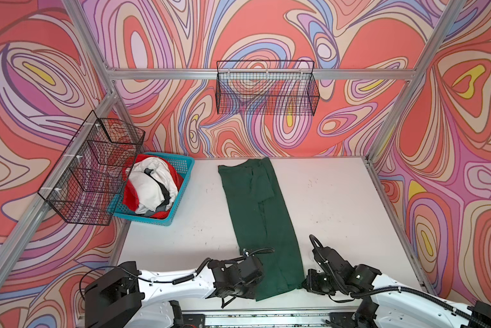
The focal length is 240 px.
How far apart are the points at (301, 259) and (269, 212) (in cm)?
23.6
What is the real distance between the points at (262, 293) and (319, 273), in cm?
21.6
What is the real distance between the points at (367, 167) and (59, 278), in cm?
135.5
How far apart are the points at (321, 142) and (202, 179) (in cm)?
63.6
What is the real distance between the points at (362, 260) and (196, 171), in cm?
86.2
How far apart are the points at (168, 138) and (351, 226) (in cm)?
95.4
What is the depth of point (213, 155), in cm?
128.5
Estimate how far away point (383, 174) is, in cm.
120.0
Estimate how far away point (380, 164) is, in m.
1.21
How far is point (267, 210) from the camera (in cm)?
102.8
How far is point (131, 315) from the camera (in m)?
0.43
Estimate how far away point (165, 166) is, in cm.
100.4
